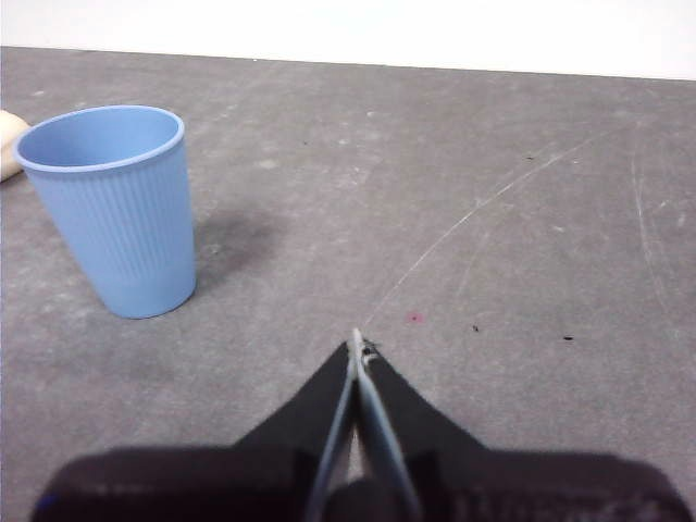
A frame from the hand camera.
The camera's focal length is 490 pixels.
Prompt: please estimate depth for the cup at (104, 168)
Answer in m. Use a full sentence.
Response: From the lens, the cup at (104, 168) is about 0.229 metres away.

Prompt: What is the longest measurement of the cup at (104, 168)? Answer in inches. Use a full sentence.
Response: Taking its longest dimension, the cup at (104, 168) measures about 4.7 inches.

